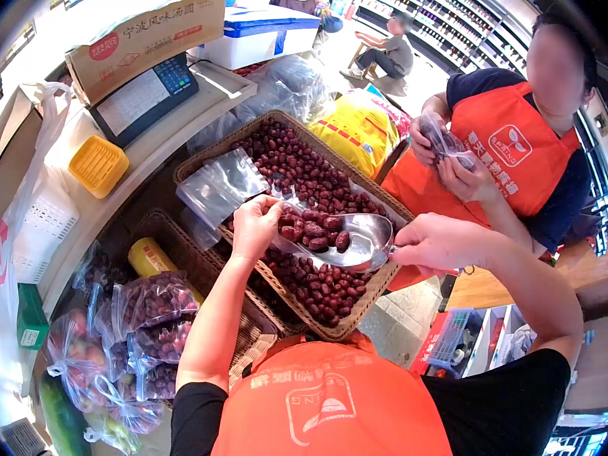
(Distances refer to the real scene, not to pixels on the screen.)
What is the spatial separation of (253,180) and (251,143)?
0.127 m

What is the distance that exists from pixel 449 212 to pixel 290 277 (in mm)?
417

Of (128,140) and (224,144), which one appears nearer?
(128,140)

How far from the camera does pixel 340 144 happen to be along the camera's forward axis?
0.754m

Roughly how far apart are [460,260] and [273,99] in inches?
28.04

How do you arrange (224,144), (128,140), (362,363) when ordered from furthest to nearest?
(224,144), (128,140), (362,363)

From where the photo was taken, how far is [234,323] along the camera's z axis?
11.86 inches

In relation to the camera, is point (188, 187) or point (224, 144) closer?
point (188, 187)

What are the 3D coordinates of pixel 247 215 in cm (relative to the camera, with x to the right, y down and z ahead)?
(-8.2, -1.8, 33.4)

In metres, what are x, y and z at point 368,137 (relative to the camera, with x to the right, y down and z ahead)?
(0.229, -0.324, 0.769)

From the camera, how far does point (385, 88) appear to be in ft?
6.463

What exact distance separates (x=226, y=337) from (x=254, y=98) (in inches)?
27.09

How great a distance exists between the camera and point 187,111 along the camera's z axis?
0.478 metres

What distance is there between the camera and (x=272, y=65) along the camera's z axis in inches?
27.49

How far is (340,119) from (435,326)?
1.366 metres

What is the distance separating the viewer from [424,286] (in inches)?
56.58

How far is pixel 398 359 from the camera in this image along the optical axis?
120.9 centimetres

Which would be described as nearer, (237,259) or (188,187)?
(237,259)

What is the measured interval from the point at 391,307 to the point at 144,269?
53.13 inches

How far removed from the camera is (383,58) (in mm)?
1744

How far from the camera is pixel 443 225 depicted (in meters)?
0.205

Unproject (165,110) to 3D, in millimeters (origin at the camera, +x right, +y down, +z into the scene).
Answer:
(-343, -299, 456)

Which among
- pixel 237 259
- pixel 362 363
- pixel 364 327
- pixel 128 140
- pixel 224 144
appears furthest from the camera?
pixel 364 327
